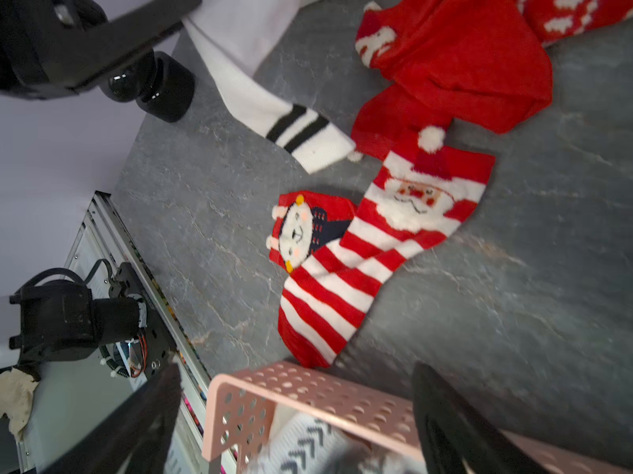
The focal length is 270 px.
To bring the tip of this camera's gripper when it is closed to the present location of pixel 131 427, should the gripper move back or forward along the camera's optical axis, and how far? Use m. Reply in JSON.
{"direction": "back", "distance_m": 0.028}

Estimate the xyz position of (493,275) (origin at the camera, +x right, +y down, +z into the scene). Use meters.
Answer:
(0.131, 0.026, 0.214)

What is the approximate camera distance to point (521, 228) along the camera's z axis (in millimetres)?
210

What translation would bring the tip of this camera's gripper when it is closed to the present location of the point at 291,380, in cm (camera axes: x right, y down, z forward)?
(-1.4, 6.6, 13.4)

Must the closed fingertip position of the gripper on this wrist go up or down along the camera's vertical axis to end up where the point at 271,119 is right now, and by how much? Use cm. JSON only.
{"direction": "up", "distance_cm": 12.2}

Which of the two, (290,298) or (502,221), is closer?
(502,221)

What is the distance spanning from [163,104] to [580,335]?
1.719ft

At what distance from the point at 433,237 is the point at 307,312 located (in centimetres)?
12.9

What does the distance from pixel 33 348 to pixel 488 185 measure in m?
0.473

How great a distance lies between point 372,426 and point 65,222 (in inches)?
27.86

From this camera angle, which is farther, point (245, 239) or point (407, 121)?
point (245, 239)

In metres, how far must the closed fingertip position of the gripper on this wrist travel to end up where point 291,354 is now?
0.202

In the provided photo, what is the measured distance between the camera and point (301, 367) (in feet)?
0.885

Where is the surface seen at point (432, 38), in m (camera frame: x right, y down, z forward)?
(0.093, -0.150, 0.222)

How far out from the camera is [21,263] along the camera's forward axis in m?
0.516

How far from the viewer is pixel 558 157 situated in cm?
20.5

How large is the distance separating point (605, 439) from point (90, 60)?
33.2cm

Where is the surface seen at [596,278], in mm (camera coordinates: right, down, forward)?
(178, 25, 190)

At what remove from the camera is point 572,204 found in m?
0.199

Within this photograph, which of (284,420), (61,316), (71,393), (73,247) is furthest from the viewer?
(73,247)

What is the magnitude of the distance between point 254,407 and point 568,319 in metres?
0.253

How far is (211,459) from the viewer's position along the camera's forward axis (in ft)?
0.690

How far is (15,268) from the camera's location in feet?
1.683

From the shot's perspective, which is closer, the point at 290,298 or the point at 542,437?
the point at 542,437

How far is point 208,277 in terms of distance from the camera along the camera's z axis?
1.156 ft

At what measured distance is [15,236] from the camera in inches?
19.14

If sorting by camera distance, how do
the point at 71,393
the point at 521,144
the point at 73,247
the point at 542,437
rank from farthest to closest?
1. the point at 73,247
2. the point at 71,393
3. the point at 521,144
4. the point at 542,437
